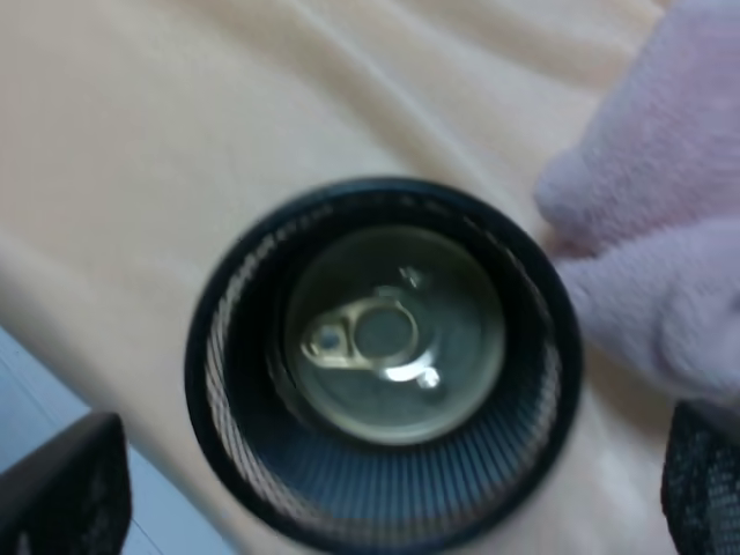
hey which is further back, the cup at (382, 364) or the point at (95, 384) point at (95, 384)
How far does the point at (365, 372) lie from the point of view of this shot in cm? 21.5
What distance is the can at (393, 333) from the camera at in cm? 21.6
Less than 10cm from the camera: is that where the point at (54, 104) is? Answer yes or no. No.
What depth does the camera see the point at (411, 340) at in cm? 21.6
Distance between the cup at (382, 364) and the can at (393, 333) please
I need it in cm. 1.0
